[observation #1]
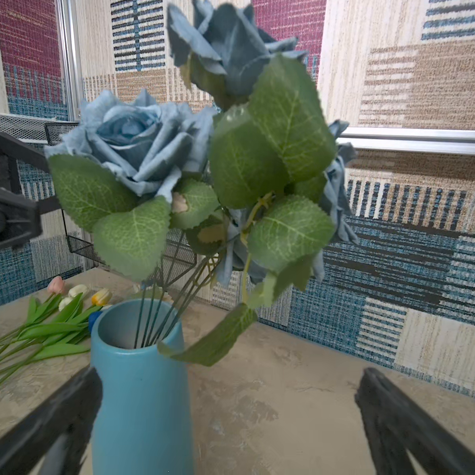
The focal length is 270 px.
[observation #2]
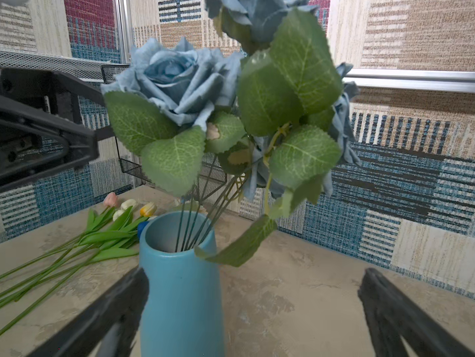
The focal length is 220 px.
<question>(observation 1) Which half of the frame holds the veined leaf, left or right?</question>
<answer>left</answer>
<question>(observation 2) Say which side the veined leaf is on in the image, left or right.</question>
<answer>left</answer>
